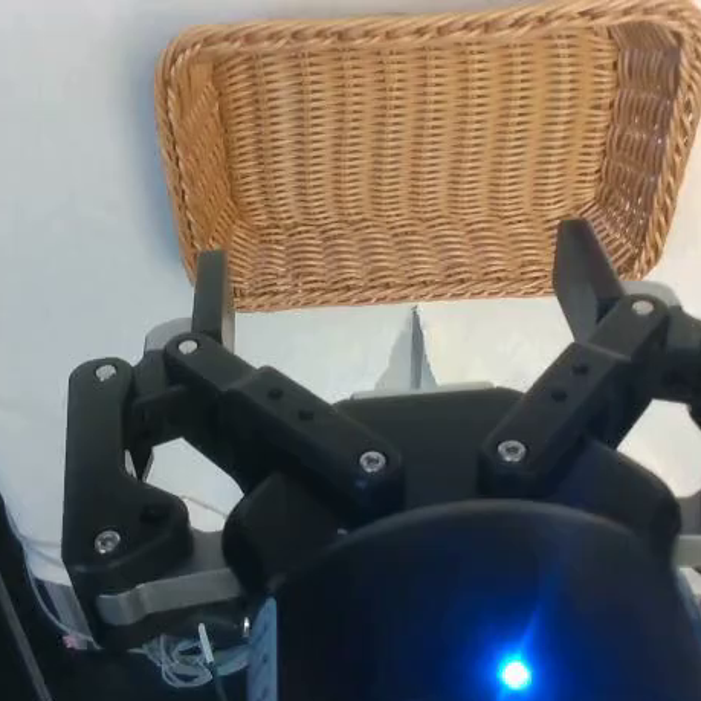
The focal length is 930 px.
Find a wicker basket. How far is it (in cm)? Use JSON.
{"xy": [387, 159], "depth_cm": 58.9}
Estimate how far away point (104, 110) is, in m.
0.58
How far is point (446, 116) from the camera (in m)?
0.57
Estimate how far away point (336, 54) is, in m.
0.54
